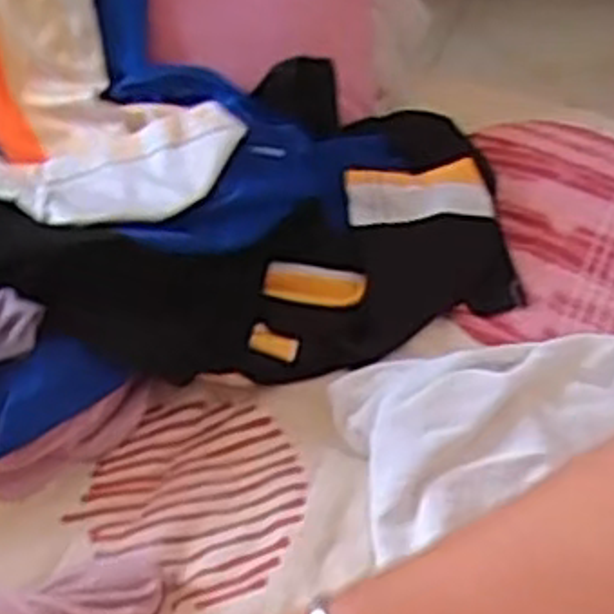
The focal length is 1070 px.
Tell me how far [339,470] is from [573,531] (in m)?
0.279

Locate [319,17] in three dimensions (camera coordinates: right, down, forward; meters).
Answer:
(0.008, -0.203, 0.770)

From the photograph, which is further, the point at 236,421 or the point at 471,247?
the point at 471,247

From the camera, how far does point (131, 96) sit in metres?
0.705

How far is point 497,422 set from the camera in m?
0.589

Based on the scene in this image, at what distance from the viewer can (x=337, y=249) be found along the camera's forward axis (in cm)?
68.6

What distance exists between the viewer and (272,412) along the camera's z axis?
63.7cm

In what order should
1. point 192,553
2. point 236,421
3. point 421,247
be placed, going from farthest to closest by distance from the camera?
point 421,247 → point 236,421 → point 192,553

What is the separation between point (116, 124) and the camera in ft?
2.263

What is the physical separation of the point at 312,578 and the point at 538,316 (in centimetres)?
24.7

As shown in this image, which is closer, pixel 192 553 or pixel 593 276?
pixel 192 553

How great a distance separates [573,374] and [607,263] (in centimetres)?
12.9

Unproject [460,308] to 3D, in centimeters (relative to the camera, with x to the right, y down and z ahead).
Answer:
(9.8, 0.2, 68.6)

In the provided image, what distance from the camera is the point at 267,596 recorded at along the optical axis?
0.547 m

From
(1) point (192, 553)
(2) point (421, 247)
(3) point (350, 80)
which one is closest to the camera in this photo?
(1) point (192, 553)

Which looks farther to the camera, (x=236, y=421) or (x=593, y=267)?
(x=593, y=267)

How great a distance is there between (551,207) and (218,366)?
0.926ft

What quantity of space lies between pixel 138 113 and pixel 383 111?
0.675ft

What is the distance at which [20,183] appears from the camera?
2.188 feet

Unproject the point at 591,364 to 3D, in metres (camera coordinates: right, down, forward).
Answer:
(0.168, 0.035, 0.636)

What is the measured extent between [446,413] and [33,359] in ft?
0.757

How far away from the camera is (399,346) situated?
0.670 m

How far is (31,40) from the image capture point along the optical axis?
2.344 ft
